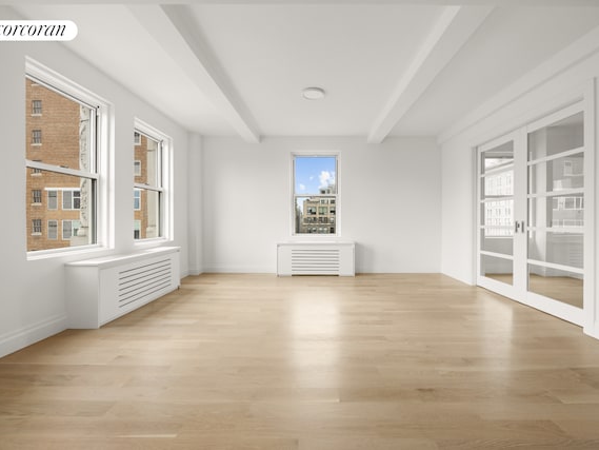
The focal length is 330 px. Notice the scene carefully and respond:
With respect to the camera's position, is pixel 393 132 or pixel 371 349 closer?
pixel 371 349

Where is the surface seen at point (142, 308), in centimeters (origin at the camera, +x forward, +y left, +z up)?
(389, 186, -99)

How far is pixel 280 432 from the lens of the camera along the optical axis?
1.56 meters

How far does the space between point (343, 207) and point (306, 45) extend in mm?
3772

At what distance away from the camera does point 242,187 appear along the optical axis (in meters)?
6.54

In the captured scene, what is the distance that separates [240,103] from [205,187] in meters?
2.39

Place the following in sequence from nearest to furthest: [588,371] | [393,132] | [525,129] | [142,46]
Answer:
1. [588,371]
2. [142,46]
3. [525,129]
4. [393,132]

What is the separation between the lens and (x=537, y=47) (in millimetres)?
3044

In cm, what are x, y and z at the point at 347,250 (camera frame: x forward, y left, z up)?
(616, -91, -48)

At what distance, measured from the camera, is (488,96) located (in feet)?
14.1

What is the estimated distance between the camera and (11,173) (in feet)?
8.35

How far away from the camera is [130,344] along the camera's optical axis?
8.92 ft

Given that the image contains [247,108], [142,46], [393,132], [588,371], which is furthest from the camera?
[393,132]

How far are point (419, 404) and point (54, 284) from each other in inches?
124

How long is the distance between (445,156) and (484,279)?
2471mm

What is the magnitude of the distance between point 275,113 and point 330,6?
105 inches

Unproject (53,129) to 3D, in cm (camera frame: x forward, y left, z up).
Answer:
(314, 236, 92)

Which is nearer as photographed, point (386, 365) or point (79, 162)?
point (386, 365)

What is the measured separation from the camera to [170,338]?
9.31 ft

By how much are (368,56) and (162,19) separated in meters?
1.91

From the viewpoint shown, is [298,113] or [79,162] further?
[298,113]

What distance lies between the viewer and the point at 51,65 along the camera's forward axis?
2945 millimetres

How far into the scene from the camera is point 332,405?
1788 mm
